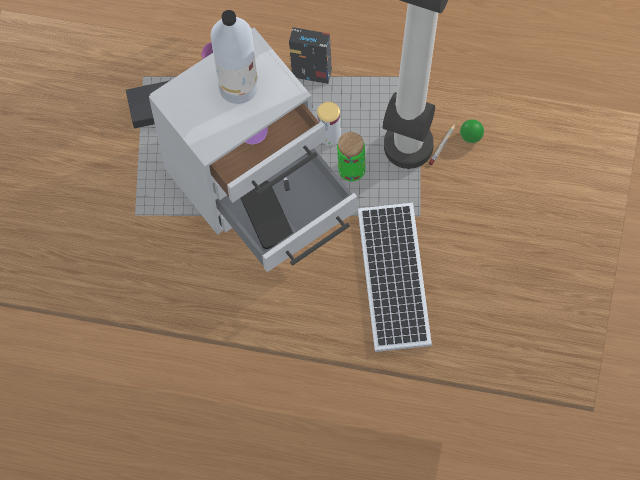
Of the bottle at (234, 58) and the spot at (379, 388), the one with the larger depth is the spot at (379, 388).
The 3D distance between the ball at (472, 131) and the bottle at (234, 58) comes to 2.4 ft.
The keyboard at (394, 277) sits 16.6 ft from the camera.
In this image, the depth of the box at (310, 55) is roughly 17.0 ft.
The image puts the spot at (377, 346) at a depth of 16.4 ft.
